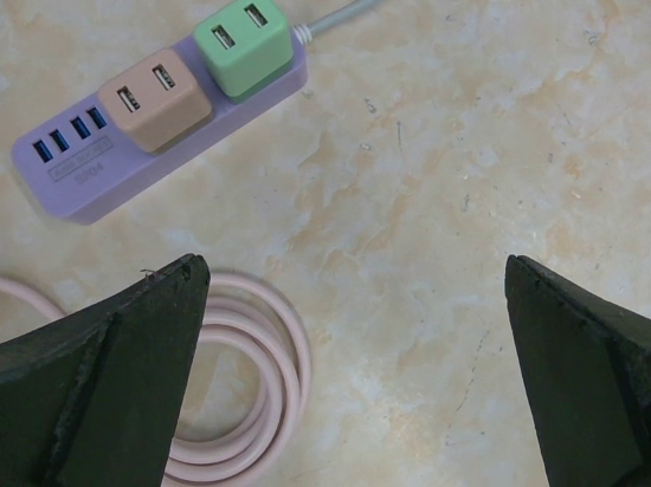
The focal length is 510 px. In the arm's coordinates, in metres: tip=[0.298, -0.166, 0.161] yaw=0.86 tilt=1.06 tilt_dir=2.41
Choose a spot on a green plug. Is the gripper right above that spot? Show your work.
Green plug: at (244, 34)
Spot straight below the gripper: (344, 286)
Gap right in the picture ~ -0.047 m
Gap up in the picture ~ 0.108 m
Picture right, in the arm's axes = (cos(yaw), sin(yaw)) = (cos(0.86), sin(0.86)) = (0.652, 0.758)
Picture up, in the arm's axes = (-sin(yaw), cos(yaw)) = (-0.758, 0.652)
Move = gap right * picture right + gap up * picture up = -0.047 * (0.652, 0.758) + 0.108 * (-0.758, 0.652) = (-0.113, 0.035) m
Target = tip + move = (0.298, -0.166) + (-0.113, 0.035) = (0.185, -0.131) m
Length of the move = sqrt((-0.113)**2 + 0.035**2) = 0.118 m
Lined up (within 0.02 m)? 0.118 >= 0.02, so no
